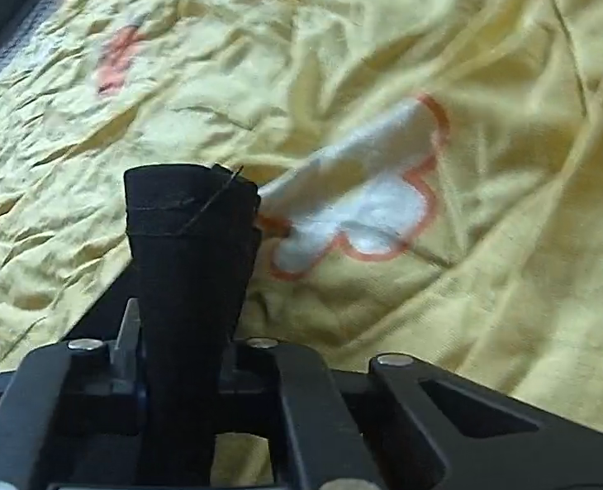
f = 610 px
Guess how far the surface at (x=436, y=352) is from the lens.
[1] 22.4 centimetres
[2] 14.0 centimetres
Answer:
2
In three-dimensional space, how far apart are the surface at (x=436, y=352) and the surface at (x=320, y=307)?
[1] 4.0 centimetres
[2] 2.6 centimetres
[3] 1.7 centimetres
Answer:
1
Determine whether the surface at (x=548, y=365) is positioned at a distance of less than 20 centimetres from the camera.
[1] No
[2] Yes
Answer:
2
